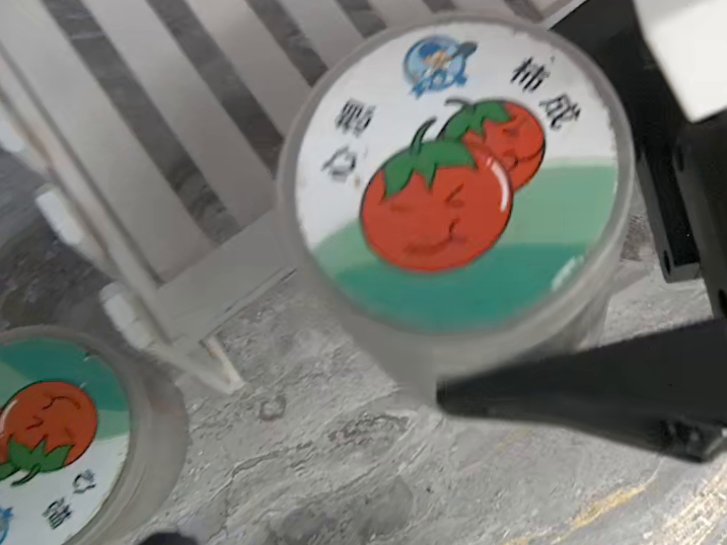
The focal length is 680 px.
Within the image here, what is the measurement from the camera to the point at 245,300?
0.816 feet

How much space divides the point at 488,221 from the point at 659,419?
6.6 centimetres

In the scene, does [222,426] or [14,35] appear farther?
[222,426]

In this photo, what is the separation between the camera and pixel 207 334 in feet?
0.82

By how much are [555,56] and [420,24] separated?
1.57 inches

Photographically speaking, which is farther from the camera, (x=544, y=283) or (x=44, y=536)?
(x=44, y=536)

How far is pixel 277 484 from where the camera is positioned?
375mm

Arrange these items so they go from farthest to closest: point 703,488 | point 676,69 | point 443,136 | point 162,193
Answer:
point 703,488
point 162,193
point 443,136
point 676,69

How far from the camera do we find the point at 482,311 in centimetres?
16.1

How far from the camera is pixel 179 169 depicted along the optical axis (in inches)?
11.16

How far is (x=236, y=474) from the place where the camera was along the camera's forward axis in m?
0.38

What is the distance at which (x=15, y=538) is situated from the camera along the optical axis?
0.949 feet

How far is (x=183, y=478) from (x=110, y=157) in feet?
0.56

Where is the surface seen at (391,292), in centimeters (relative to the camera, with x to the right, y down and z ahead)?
(0.8, 0.4, 16.9)

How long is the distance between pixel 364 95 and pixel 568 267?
7.2 centimetres

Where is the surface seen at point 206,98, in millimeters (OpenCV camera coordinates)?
(-57, -64, 277)

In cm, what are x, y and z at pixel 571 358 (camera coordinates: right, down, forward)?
(5.5, 2.1, 17.4)

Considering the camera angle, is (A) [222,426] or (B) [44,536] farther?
(A) [222,426]

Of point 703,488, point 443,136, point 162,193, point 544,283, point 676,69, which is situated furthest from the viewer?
point 703,488

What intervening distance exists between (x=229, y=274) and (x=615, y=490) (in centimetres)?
24.6

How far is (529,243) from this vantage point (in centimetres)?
16.2

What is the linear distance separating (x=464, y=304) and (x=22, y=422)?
0.669ft

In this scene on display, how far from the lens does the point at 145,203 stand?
0.877 ft
